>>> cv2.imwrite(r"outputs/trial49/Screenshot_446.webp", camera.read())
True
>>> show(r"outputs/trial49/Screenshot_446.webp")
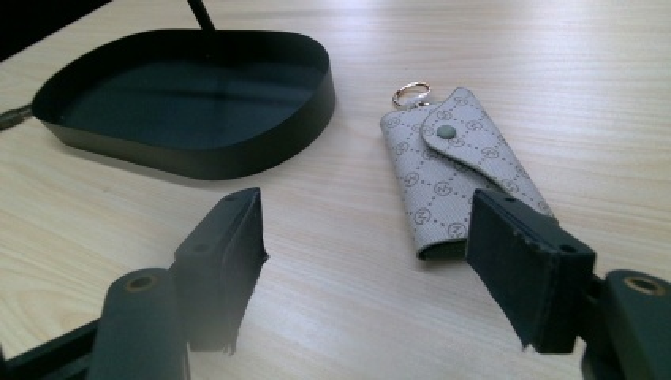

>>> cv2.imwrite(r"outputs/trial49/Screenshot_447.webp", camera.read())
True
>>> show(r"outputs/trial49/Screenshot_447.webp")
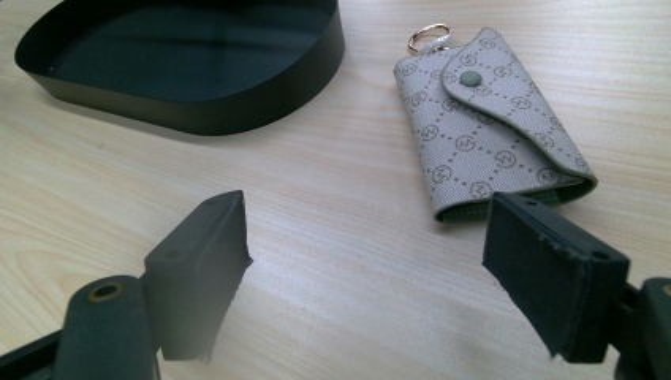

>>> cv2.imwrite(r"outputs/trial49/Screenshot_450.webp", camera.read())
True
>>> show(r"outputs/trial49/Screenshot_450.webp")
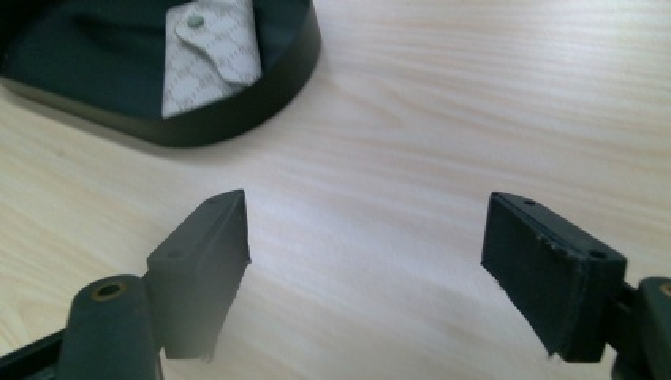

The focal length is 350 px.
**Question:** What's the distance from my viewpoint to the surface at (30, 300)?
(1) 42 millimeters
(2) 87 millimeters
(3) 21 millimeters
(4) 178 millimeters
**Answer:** 4

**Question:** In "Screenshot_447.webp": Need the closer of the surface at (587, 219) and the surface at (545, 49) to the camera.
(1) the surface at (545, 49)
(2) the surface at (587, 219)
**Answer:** 2

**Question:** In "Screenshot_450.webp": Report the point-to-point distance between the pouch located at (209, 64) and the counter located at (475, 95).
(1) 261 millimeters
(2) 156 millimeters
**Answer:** 2

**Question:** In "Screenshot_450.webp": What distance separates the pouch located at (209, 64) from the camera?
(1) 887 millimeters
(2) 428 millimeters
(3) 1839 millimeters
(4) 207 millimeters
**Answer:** 4

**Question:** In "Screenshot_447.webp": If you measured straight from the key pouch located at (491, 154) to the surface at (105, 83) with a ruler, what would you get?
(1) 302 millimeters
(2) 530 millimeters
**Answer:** 1

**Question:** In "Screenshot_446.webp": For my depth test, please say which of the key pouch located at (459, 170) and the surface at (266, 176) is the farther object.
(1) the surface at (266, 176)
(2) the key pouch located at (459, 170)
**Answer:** 1

